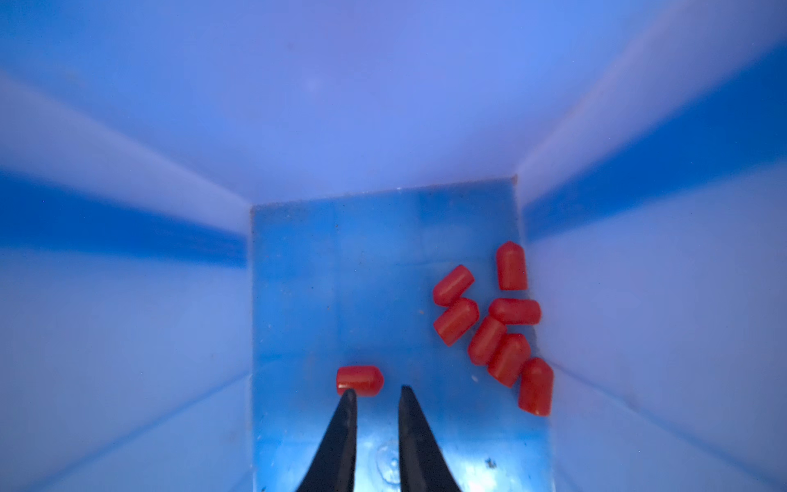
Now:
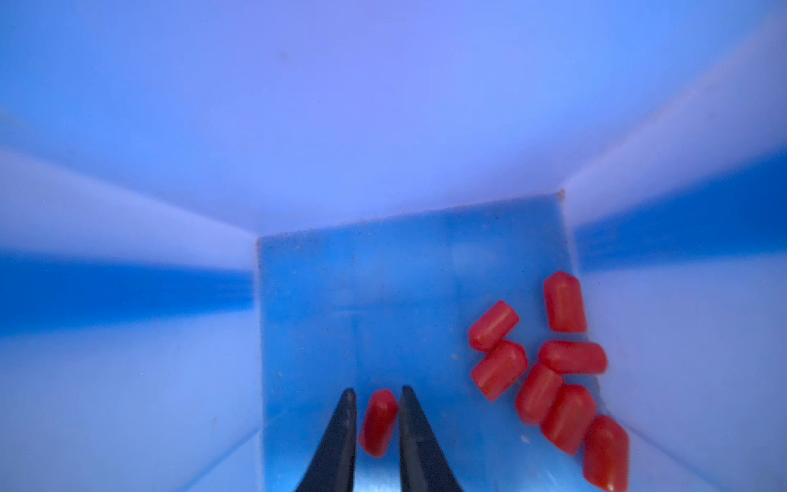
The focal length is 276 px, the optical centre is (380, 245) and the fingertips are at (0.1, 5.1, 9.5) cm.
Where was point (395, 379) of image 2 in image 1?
[370, 331]
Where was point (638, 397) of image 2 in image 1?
[560, 338]
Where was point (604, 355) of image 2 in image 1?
[539, 309]
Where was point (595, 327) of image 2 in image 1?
[534, 287]
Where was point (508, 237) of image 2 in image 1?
[468, 213]
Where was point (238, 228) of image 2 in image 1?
[235, 194]
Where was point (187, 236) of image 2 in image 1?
[193, 195]
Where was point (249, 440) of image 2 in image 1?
[239, 381]
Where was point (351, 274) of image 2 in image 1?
[334, 241]
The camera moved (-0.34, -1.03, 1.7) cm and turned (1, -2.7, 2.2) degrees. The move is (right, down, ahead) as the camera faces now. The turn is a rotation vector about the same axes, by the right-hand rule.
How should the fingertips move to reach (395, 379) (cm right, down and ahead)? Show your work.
In image 1: (370, 331)
Lens distortion: small
Without the rotation = (370, 331) rotated by (-1, 2.7, -2.2) degrees = (386, 336)
Parallax in y = 336 - 379 = -43 px
Pixels from centre = 336 - 245 = 91 px
Depth = (focal length * move down - pixels from centre * move ahead) / parallax = (276 * (-1.03) - 91 * 1.7) / (-43) = (-284.28 - 154.7) / (-43) = -438.98 / (-43) = 10.2 cm
Right of the camera ~ 0.6 cm
Down from the camera ~ 4.6 cm
From the fingertips = (right, down, depth) - fingertips = (0.6, 4.6, 10.2) - (0.1, 5.1, 9.5) = (0.5, -0.5, 0.7) cm
Between the fingers? maybe
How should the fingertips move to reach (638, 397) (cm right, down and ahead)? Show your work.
In image 1: (560, 338)
Lens distortion: small
Without the rotation = (560, 338) rotated by (-1, 2.7, -2.2) degrees = (584, 339)
Parallax in y = 339 - 397 = -58 px
Pixels from centre = 339 - 245 = 94 px
Depth = (focal length * move down - pixels from centre * move ahead) / parallax = (276 * (-1.03) - 94 * 1.7) / (-58) = (-284.28 - 159.8) / (-58) = -444.08 / (-58) = 7.7 cm
Right of the camera ~ 7.2 cm
Down from the camera ~ 4.0 cm
From the fingertips = (right, down, depth) - fingertips = (7.2, 4.0, 7.7) - (0.1, 5.1, 9.5) = (7.1, -1.1, -1.8) cm
Between the fingers? no
